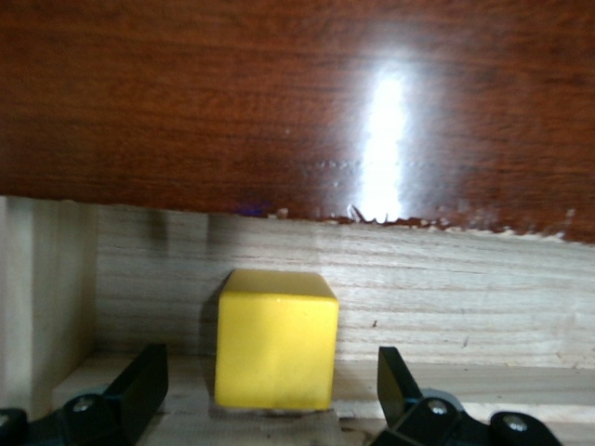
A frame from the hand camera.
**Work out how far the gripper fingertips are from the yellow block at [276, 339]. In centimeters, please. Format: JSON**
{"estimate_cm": 1.7}

